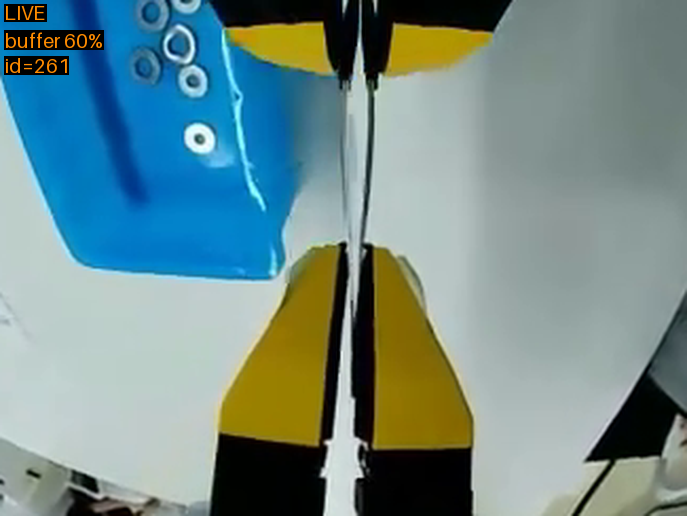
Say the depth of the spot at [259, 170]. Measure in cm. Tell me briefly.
Depth: 16.3 cm.
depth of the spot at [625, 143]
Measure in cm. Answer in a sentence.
Its depth is about 17.4 cm.
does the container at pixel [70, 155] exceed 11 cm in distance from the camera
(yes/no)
yes
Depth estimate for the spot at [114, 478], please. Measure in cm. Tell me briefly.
68.0 cm, roughly.
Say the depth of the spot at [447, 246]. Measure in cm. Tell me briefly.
About 23.2 cm from the camera.
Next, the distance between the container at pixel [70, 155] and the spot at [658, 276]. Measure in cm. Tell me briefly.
About 33.0 cm apart.
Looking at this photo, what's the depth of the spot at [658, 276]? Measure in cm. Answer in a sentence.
I'd estimate 21.6 cm.
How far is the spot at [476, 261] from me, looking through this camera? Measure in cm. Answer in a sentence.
Its depth is about 23.5 cm.
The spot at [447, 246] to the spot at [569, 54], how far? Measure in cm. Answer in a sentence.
My estimate is 11.7 cm.
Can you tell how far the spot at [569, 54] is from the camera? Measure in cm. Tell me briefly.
15.5 cm or so.
